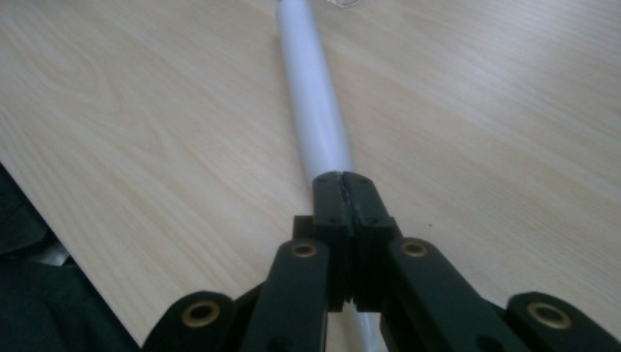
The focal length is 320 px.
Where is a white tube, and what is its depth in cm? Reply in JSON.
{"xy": [322, 137], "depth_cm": 15.4}
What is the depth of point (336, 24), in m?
0.231
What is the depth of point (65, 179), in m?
0.168
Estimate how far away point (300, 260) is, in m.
0.066
